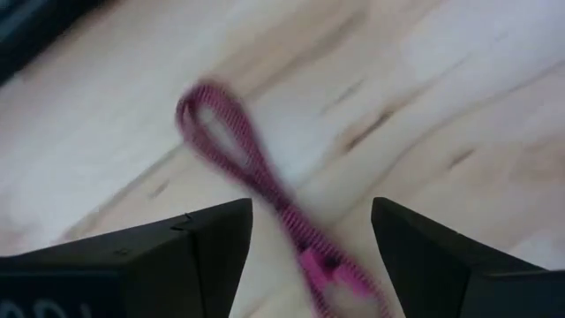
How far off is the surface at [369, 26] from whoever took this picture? 141 mm.
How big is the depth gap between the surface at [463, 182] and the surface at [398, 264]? It's 46 mm farther away.
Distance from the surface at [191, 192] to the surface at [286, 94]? approx 71 mm
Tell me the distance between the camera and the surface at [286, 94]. Roughly 146 mm.
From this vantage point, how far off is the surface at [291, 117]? Around 145 mm.
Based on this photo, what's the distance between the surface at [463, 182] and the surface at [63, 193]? approx 212 mm
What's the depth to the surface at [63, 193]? Estimated at 161 mm.
